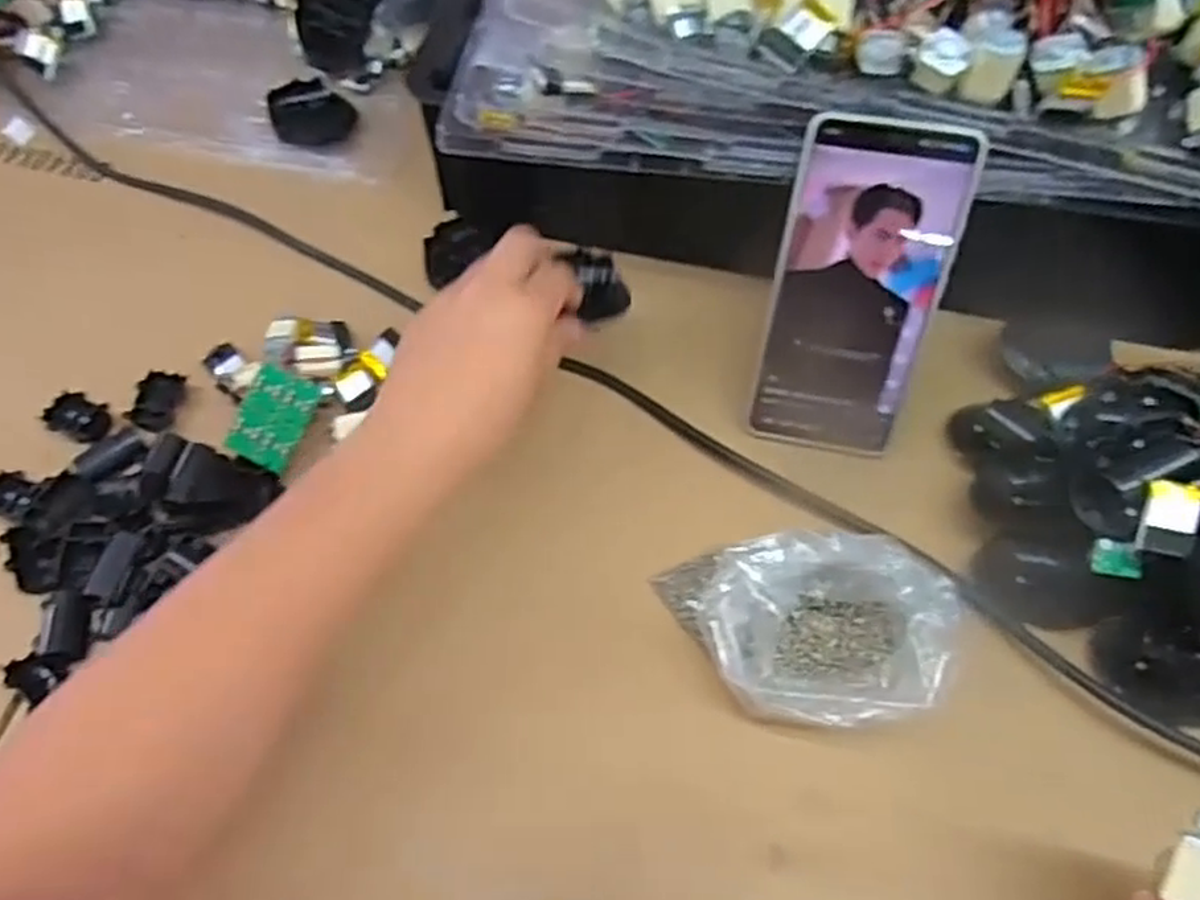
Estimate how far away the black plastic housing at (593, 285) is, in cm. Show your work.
Edge pixels: (580, 247), (603, 322)
Actual span parallel to the image plane ~ 4.2 cm
Apparent span = sqrt((603 - 580)**2 + (322 - 247)**2) = 78 px
Focal length ~ 880 px
Depth = focal length * actual span / apparent span = 880 * 4.2 / 78 = 47.4 cm
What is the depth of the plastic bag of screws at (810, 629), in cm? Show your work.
Edge pixels: (669, 611), (965, 611)
Actual span parallel to the image plane ~ 13.8 cm
Apparent span = 965 - 669 = 296 px
Depth = focal length * actual span / apparent span = 880 * 13.8 / 296 = 41.0 cm
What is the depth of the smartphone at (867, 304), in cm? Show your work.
Edge pixels: (901, 120), (824, 448)
Actual span parallel to the image plane ~ 16.9 cm
Apparent span = sqrt((901 - 824)**2 + (448 - 120)**2) = 337 px
Depth = focal length * actual span / apparent span = 880 * 16.9 / 337 = 44.1 cm
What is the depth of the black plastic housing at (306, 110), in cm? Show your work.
Edge pixels: (267, 114), (359, 114)
Actual span parallel to the image plane ~ 6.6 cm
Apparent span = 359 - 267 = 92 px
Depth = focal length * actual span / apparent span = 880 * 6.6 / 92 = 63.1 cm
